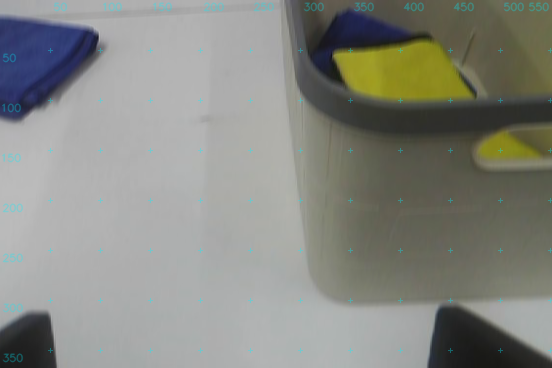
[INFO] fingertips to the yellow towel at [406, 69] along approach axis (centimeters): 37.8
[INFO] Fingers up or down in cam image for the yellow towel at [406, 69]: up
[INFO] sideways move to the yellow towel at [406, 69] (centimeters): right 16.5
